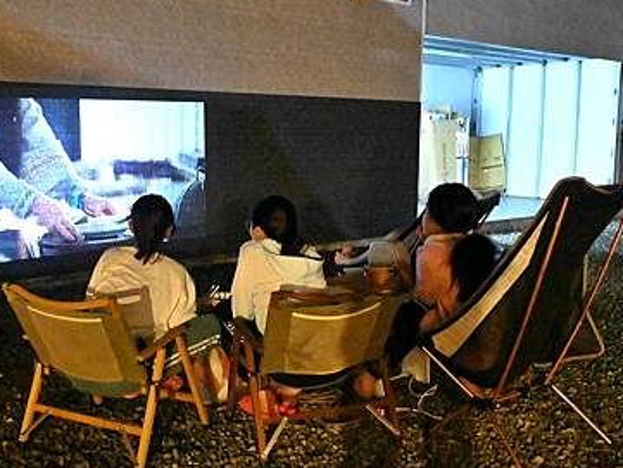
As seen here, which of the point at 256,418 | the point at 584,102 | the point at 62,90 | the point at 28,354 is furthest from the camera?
the point at 584,102

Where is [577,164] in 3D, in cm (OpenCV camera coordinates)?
(437, -115, 1156)

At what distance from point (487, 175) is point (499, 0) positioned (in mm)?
3412

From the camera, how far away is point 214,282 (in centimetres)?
593

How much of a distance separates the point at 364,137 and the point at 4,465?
20.5ft

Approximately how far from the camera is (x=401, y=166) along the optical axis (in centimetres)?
864

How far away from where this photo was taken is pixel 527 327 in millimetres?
2844

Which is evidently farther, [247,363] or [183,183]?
[183,183]

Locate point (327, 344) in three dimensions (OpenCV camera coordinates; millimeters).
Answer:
(58, 445, 2720)

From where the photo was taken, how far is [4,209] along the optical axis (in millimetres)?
5423

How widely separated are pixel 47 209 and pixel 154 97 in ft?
4.90

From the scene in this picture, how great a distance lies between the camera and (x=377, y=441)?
301 cm

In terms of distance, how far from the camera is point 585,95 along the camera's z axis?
37.4 ft

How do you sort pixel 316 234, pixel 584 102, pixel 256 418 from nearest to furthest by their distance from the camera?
pixel 256 418, pixel 316 234, pixel 584 102

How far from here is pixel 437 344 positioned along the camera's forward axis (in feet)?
9.92

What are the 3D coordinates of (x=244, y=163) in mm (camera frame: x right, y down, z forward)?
(-721, -753, 7061)

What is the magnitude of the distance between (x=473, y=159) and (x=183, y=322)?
9.81 m

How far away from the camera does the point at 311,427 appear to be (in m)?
3.12

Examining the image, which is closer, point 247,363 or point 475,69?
point 247,363

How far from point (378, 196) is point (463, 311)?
5.65 metres

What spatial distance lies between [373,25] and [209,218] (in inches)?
124

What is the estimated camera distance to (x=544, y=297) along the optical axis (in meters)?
2.89

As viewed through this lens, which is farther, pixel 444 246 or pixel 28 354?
pixel 28 354
